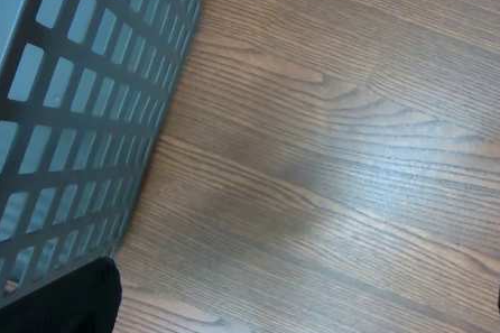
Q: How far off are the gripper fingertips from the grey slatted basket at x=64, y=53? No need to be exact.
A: Looks like 17cm.
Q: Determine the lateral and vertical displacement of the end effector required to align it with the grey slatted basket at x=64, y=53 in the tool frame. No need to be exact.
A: The gripper should go 12cm left and 4cm up.
